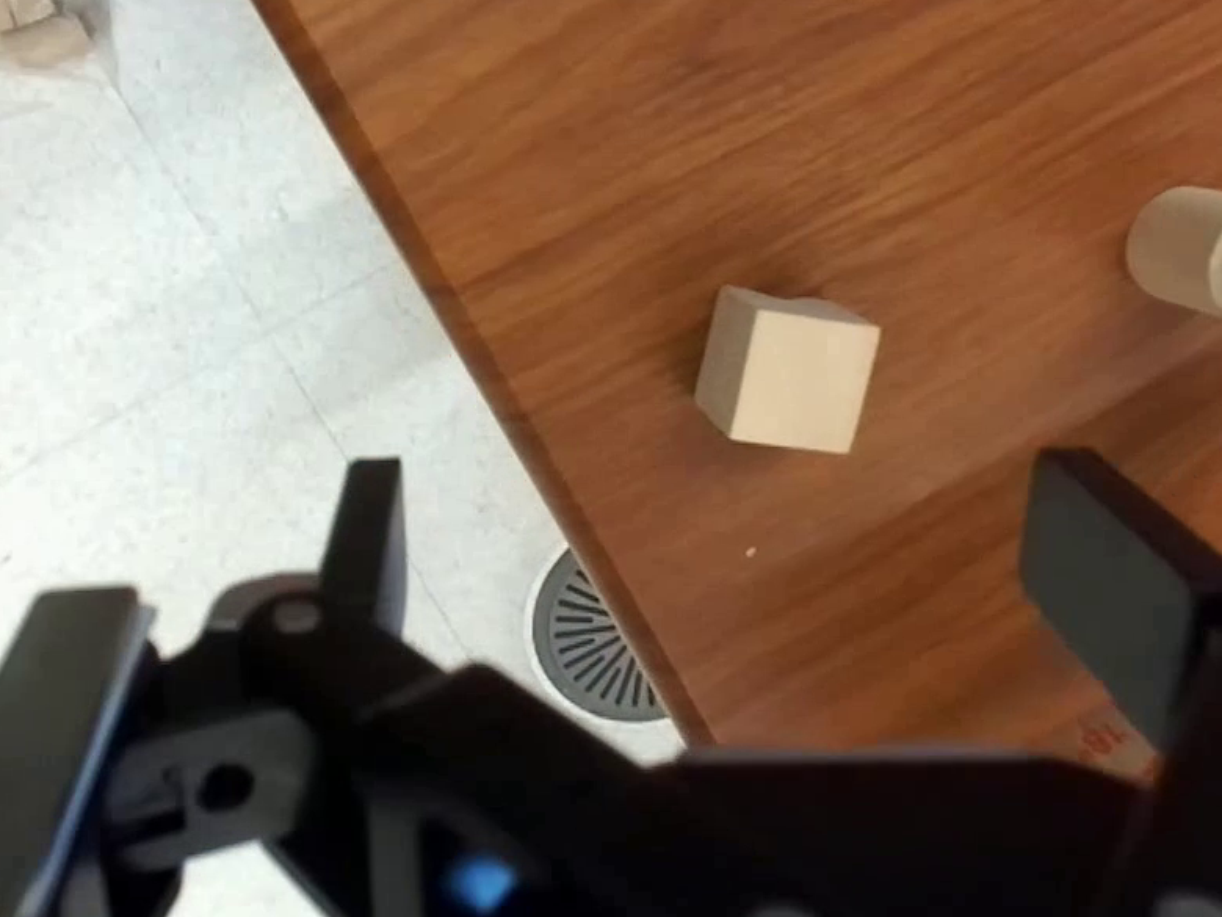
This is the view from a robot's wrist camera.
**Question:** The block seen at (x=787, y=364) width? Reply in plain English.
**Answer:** The block seen at (x=787, y=364) is roughly 0.037 metres across.

